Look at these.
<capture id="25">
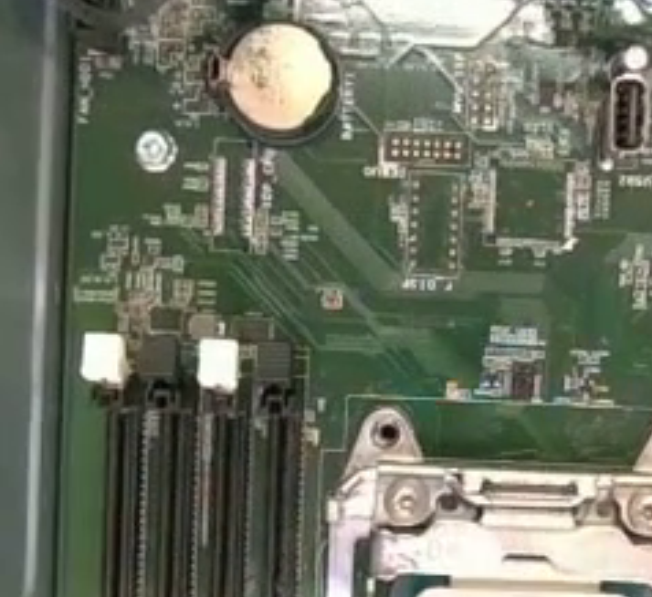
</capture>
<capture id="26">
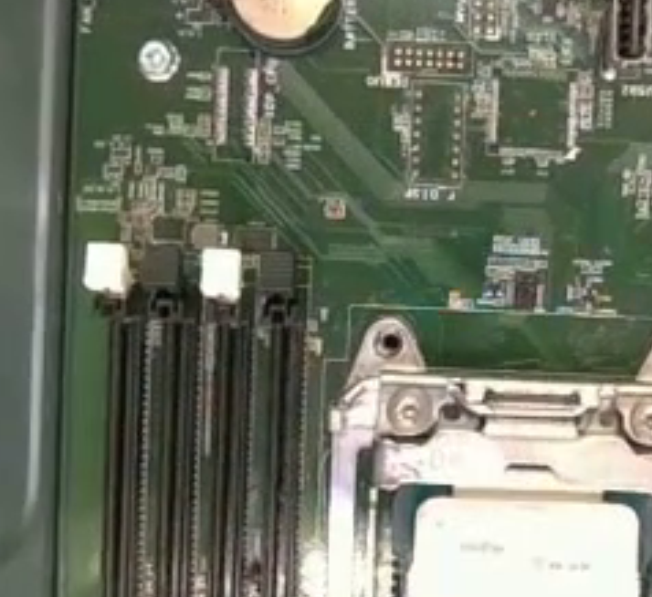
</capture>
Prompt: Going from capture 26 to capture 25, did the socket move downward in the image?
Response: yes

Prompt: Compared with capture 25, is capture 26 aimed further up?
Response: no

